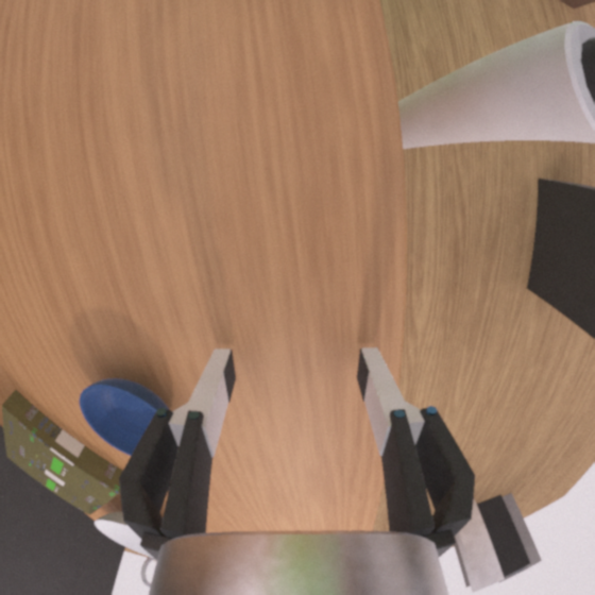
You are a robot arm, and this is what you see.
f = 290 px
In this image, which is closer: the spot at (386, 258) or the box at (56, 457)? the spot at (386, 258)
Looking at this photo, is the bowl at (119, 411) farther from the camera than the spot at (486, 328)? Yes or no? no
Given the spot at (214, 203) and the spot at (357, 510), return the one farther from the camera. the spot at (357, 510)
The spot at (454, 292) nearer to the lens than the spot at (243, 392)? Yes or no? no
Please determine how far apart the box at (56, 457) and the spot at (486, 328) are. Roughly is fine. 1.49 m
How far away does the spot at (339, 286) sit from the point where this was shot? Roughly is fine. 0.16 m
